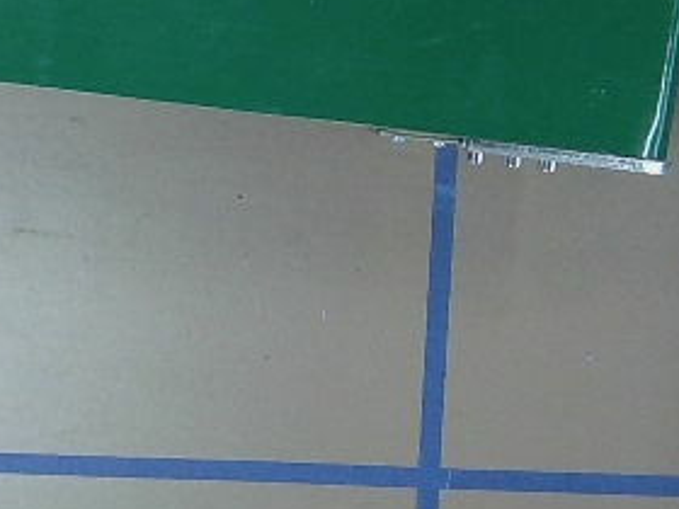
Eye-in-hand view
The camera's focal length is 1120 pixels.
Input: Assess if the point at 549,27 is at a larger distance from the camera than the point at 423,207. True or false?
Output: False
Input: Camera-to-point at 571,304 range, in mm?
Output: 520 mm
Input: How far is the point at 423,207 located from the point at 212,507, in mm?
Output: 174 mm
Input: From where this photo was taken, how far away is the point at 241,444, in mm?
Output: 528 mm
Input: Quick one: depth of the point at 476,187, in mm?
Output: 510 mm
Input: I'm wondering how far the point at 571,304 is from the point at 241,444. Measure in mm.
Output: 166 mm
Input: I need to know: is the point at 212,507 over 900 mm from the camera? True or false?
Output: False
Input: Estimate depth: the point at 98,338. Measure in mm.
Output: 517 mm
